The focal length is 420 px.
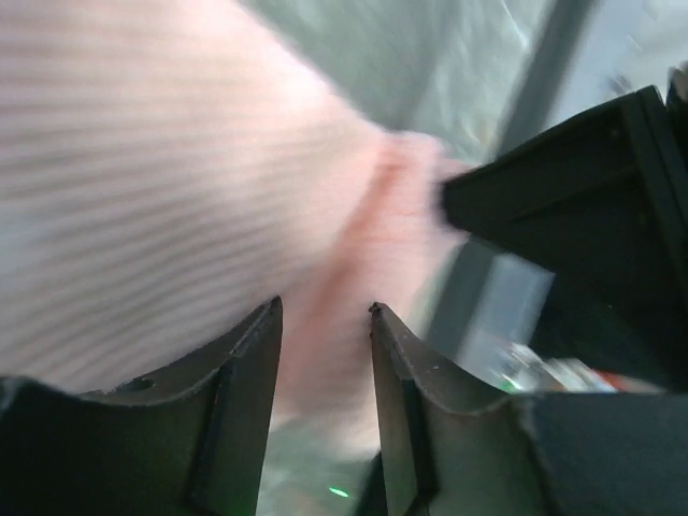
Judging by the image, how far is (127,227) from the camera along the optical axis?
10.2cm

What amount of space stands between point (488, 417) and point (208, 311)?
0.356 ft

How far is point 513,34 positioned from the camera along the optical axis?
0.882 ft

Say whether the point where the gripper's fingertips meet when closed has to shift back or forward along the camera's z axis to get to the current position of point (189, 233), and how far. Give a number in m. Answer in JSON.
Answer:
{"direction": "back", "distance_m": 0.032}

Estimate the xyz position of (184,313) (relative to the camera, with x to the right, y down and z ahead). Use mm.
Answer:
(-47, 16, 125)

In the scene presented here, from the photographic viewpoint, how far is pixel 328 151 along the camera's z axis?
5.89 inches

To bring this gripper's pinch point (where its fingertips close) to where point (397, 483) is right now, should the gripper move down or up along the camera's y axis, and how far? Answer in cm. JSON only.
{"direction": "down", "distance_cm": 2.3}

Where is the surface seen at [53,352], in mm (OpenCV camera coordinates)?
(-67, 21, 97)

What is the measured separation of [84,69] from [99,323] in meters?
0.06

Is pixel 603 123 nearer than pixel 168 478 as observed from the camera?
No

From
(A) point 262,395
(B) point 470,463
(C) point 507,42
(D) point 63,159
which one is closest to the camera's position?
(B) point 470,463

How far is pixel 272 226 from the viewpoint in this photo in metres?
0.14

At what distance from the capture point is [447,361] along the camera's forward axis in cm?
9.2

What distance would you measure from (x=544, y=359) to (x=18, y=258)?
3.542ft

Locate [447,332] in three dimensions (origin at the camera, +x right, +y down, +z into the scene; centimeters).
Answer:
(8.8, 6.0, 35.2)

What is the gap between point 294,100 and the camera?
0.435 feet

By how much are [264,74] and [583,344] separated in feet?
3.62

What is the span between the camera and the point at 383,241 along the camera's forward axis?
0.17m

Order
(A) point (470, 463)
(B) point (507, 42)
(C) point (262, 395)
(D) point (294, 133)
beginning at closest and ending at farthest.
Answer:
(A) point (470, 463) < (C) point (262, 395) < (D) point (294, 133) < (B) point (507, 42)

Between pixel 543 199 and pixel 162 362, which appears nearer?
pixel 162 362

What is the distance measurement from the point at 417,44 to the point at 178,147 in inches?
4.85

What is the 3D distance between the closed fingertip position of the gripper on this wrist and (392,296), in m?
0.05

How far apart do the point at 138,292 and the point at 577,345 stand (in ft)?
3.66

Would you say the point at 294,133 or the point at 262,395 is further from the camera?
the point at 294,133

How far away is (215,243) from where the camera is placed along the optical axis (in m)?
0.13

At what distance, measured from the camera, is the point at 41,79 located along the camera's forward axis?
0.258 feet

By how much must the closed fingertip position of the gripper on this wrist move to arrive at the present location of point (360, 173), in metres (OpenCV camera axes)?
(0.013, -0.051, 0.013)
